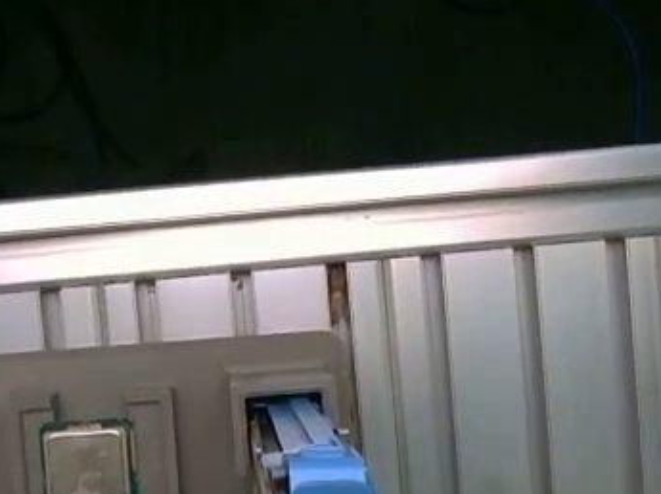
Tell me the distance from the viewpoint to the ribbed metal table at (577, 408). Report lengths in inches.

12.7

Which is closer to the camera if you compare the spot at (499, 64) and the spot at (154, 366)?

spot at (154, 366)

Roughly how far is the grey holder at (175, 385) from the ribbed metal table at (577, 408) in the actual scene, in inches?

6.6

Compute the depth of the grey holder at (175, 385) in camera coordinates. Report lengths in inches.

11.6

